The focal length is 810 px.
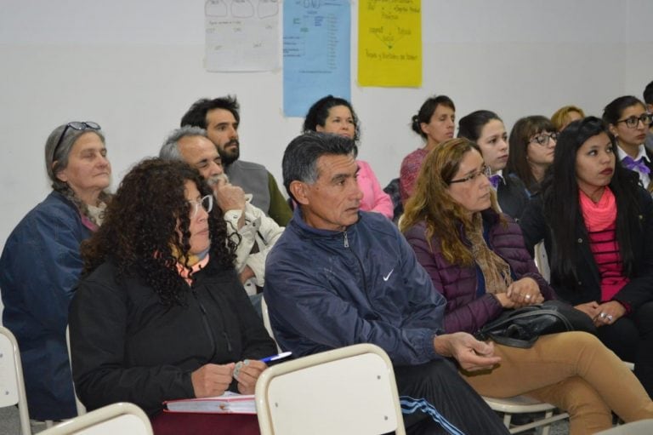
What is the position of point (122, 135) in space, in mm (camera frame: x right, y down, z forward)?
(-1103, -440, 4363)

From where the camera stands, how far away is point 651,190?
4508 millimetres

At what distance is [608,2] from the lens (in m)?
6.05

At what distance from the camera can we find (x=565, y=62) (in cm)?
591

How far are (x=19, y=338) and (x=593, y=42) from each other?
4741mm

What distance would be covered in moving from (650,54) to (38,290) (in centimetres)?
501

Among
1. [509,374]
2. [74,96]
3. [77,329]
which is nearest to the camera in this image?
[77,329]

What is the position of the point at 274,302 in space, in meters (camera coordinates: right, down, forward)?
(-0.16, 0.26, 2.52)

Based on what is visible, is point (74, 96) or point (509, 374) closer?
point (509, 374)

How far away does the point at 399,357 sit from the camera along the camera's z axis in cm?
240

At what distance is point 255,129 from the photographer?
4.75 m

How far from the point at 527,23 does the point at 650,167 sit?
1472mm

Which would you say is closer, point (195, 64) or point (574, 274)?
point (574, 274)

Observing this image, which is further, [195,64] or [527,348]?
[195,64]

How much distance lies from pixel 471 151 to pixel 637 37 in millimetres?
3666

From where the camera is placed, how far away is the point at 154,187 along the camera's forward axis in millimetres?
2354

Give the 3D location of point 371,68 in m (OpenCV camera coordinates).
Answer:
(0.28, -0.92, 5.02)

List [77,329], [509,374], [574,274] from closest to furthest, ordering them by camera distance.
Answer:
[77,329]
[509,374]
[574,274]

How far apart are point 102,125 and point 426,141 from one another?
1996mm

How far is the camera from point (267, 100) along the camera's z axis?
15.5 ft

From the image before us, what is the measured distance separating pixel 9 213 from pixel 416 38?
2690 mm

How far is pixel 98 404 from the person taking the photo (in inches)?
86.0

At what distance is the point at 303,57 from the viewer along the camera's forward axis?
4.75 meters
